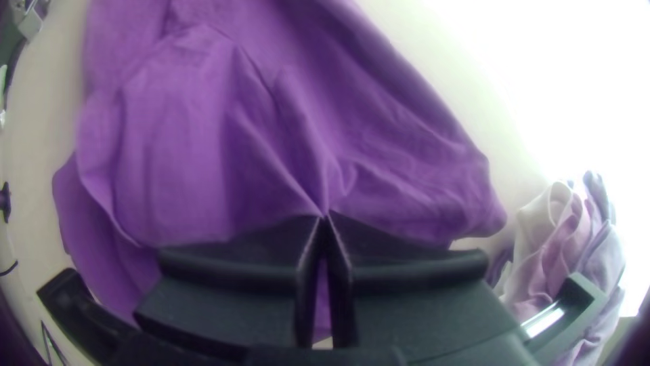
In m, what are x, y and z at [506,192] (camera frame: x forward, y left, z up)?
(0.186, -0.189, -0.038)

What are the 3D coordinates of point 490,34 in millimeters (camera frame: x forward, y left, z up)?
(240, -239, 175)

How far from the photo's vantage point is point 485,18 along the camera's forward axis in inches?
9.82

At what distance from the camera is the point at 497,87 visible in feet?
0.704

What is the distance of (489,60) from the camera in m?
0.223

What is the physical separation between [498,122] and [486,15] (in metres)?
0.206

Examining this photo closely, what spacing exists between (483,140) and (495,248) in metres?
0.109

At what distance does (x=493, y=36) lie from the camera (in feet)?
0.790

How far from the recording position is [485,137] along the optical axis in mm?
192

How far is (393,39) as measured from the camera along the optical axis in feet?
0.625

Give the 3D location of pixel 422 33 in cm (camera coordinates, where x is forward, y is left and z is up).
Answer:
(20.2, -10.0, 12.6)

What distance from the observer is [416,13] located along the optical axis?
209mm

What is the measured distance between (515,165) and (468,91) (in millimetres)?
103

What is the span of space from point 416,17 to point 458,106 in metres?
0.108

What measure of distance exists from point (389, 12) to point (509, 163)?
0.205 m

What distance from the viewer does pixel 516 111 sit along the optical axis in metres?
0.216

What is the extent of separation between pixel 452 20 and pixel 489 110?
0.404 ft

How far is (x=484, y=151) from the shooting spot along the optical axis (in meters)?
0.188
